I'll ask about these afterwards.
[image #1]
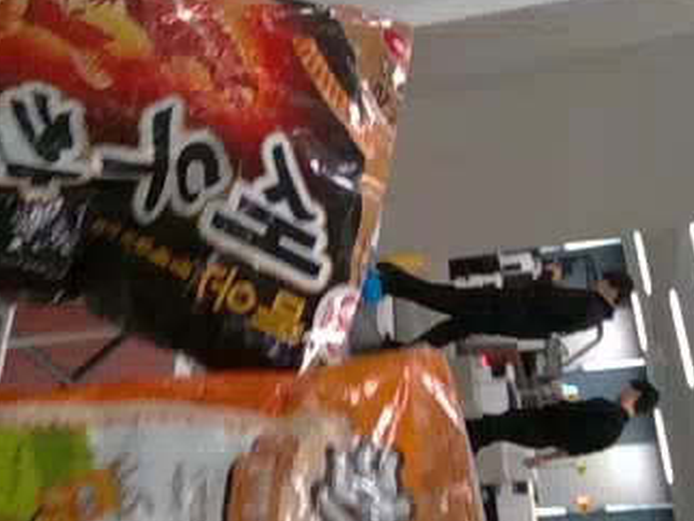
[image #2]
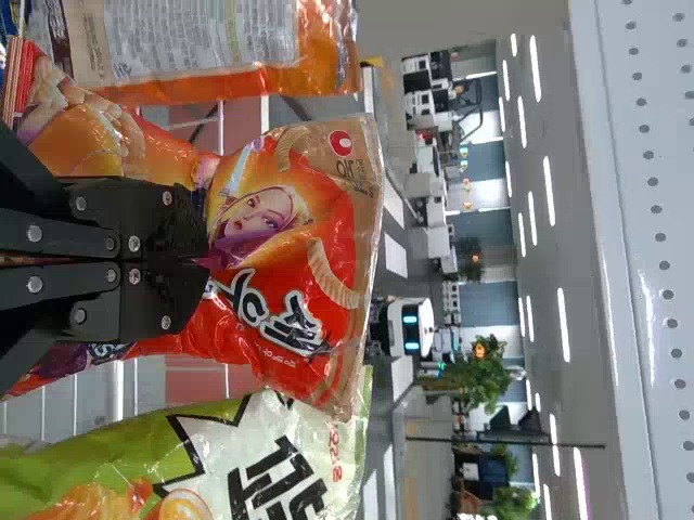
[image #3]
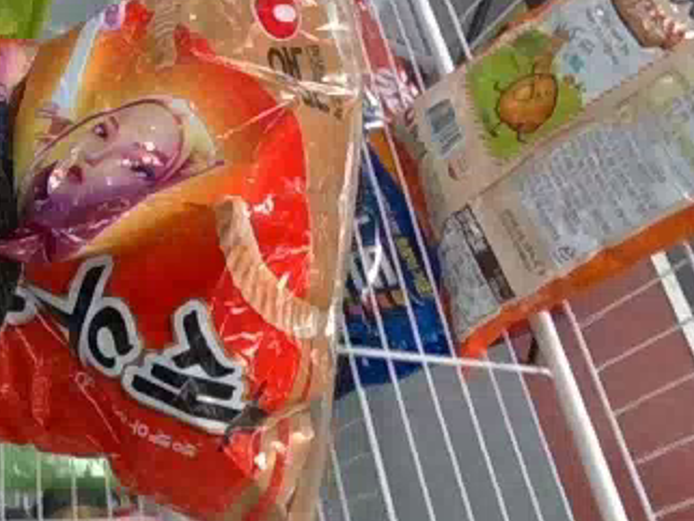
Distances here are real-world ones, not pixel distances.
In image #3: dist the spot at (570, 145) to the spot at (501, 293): 7.7 centimeters
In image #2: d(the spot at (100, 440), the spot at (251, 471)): 7.7 centimeters
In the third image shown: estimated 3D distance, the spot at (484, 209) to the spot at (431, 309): 9.3 centimeters
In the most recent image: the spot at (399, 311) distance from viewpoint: 49.9 centimeters
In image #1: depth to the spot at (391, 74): 32.0 centimeters
